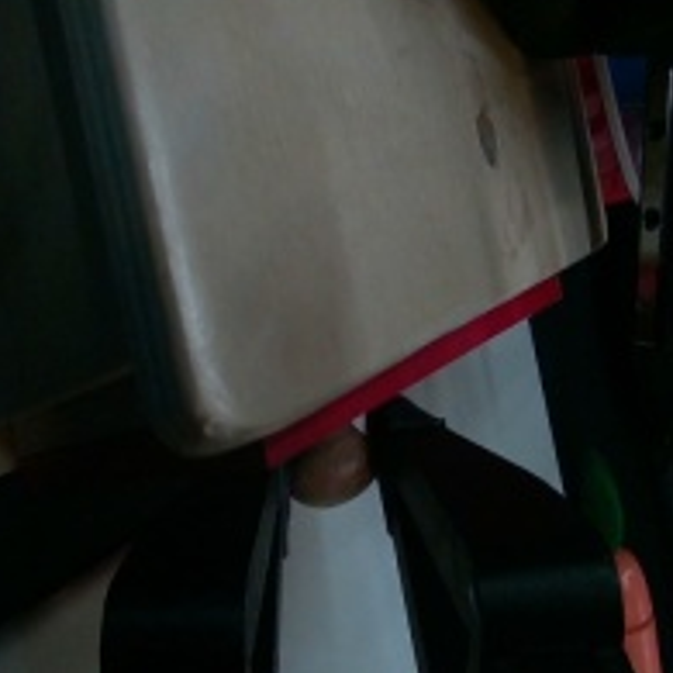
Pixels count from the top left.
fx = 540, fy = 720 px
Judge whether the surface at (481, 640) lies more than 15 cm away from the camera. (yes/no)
No
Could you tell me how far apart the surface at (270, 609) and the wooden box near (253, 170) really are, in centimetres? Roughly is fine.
Looks like 7 cm.
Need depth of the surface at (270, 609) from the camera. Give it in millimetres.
109 mm or so.
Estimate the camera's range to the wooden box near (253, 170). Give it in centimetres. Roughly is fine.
I'd estimate 8 cm.
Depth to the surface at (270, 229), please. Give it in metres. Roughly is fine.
The surface at (270, 229) sits about 0.08 m away.
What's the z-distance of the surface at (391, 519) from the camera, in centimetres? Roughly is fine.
The depth is 12 cm.
